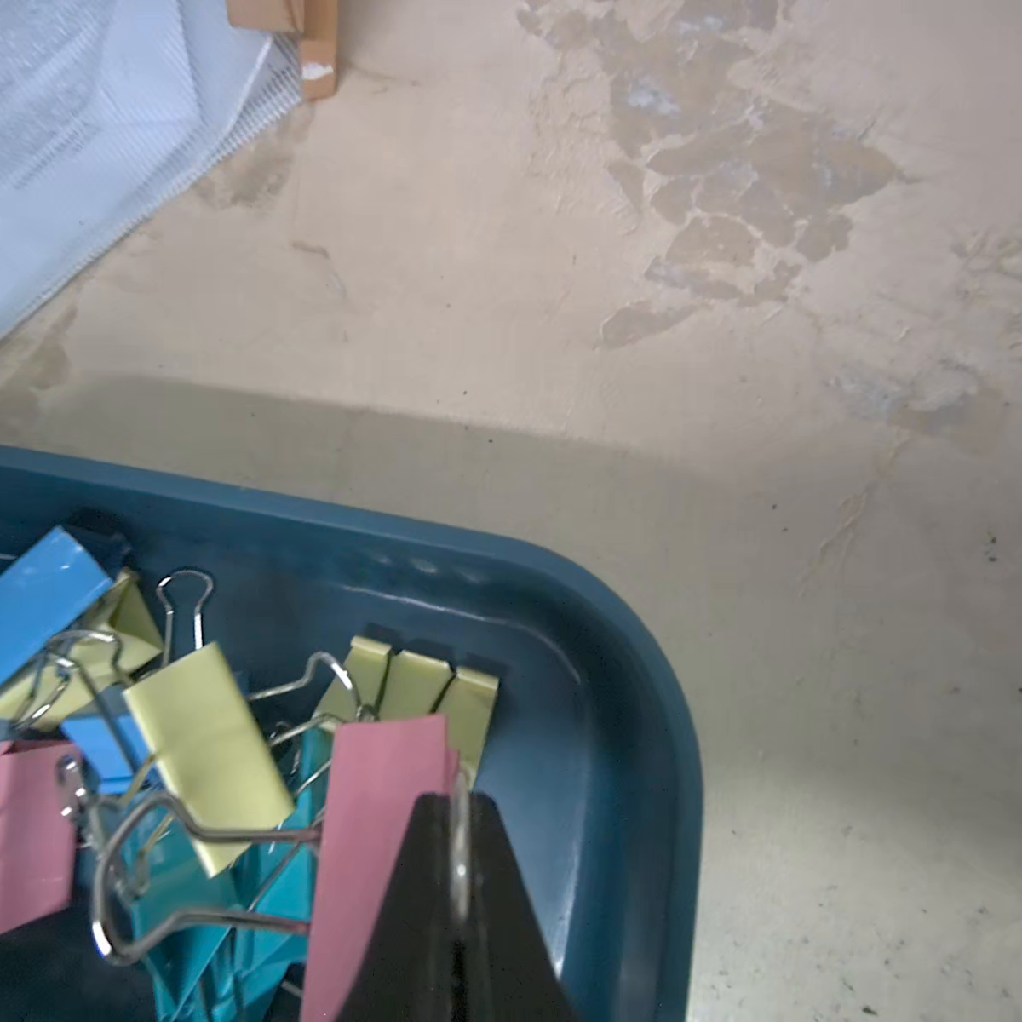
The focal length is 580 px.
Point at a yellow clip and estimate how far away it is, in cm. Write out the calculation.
Position in the image: (188, 704)
Endpoints: (169, 665), (245, 828)
Span in the image = √((245 − 169)² + (828 − 665)²) = 180 px
Actual span ≈ 4.7 cm
Depth = focal length × actual span / span in the image = 580 × 4.7 / 180 = 15.1 cm
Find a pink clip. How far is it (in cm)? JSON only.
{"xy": [30, 832], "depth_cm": 18.6}
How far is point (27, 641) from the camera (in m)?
0.191
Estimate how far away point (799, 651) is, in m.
0.180
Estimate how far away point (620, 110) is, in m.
0.227
